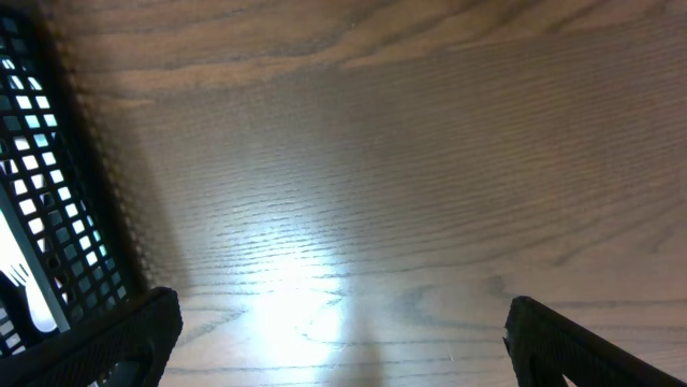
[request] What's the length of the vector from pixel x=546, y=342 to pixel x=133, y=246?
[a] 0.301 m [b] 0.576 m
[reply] [a] 0.301 m
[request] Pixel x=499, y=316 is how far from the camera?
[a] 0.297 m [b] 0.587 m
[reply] [a] 0.297 m
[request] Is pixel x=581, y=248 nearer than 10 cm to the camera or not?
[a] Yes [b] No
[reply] [b] No
